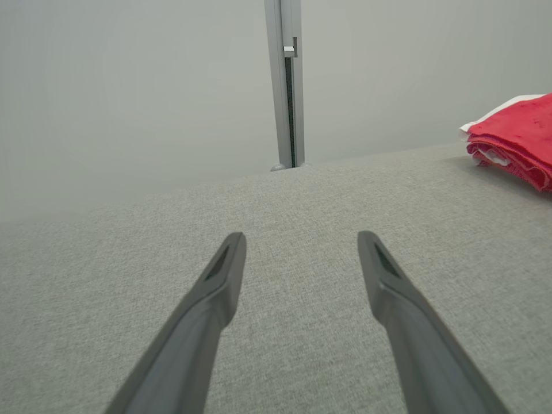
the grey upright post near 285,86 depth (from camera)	0.63 metres
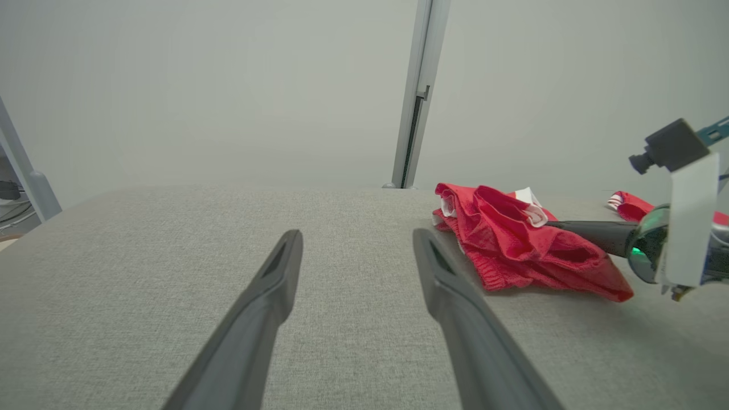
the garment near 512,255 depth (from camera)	0.24 metres
